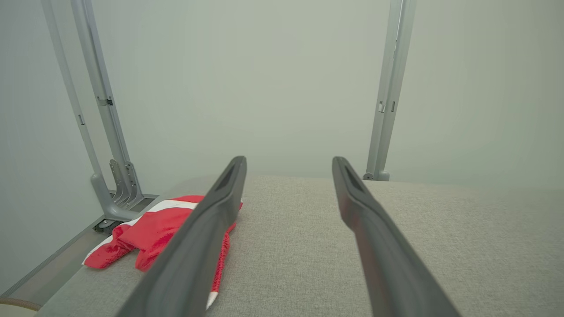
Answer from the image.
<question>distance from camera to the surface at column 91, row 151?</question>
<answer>73.6cm.</answer>
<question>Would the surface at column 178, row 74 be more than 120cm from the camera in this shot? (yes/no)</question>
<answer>No.</answer>
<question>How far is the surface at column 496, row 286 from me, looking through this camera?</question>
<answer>24.5cm.</answer>
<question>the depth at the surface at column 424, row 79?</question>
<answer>67.1cm.</answer>
